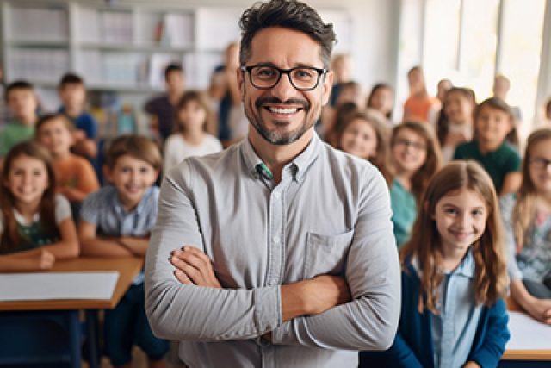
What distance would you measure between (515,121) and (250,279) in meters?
2.60

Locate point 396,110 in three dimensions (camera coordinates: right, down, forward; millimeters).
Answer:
(1552, -939, 6918)

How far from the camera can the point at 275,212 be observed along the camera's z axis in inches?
56.4

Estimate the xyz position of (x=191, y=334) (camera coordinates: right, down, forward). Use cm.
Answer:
(-20, 36, 129)

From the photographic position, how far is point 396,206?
2832 millimetres

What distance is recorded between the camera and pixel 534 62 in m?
3.83

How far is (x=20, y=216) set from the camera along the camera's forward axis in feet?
8.36

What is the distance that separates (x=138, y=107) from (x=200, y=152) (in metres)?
3.46

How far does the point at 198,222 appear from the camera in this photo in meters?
1.43

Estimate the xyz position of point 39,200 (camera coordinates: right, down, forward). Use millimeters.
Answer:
(-1125, 78, 2566)

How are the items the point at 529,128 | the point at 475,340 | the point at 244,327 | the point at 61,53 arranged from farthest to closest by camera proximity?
the point at 61,53, the point at 529,128, the point at 475,340, the point at 244,327

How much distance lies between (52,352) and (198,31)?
5.28 meters

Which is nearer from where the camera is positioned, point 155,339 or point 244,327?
point 244,327

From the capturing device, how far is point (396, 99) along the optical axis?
273 inches

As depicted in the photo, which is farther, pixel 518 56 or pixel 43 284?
pixel 518 56

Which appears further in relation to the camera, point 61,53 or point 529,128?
point 61,53

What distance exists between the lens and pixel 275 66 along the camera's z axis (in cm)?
134

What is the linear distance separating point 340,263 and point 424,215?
0.66m

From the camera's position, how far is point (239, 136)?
3.96m

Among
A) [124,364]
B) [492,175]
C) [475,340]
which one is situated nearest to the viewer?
[475,340]

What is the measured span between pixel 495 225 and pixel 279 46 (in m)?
1.07

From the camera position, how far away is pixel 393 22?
270 inches

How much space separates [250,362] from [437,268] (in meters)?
0.79
